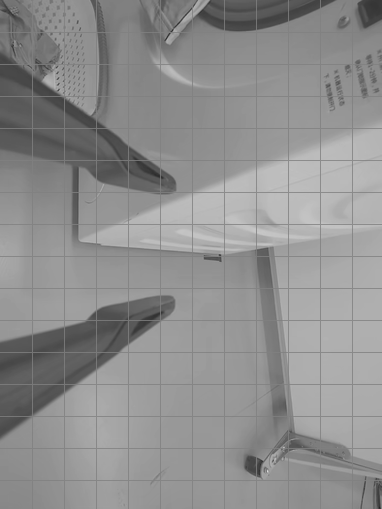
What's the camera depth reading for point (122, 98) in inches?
About 12.8 inches from the camera.
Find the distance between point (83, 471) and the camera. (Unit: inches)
Roughly 15.6 inches.
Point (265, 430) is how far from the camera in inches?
Roughly 30.4 inches.
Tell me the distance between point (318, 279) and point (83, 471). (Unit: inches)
The distance is about 25.4 inches.
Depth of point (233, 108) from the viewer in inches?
Depth: 8.3 inches.
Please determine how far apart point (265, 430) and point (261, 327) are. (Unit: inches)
Close to 11.3 inches.
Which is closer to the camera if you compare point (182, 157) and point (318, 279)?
Point (182, 157) is closest.
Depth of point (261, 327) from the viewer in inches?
Looks like 32.9 inches.
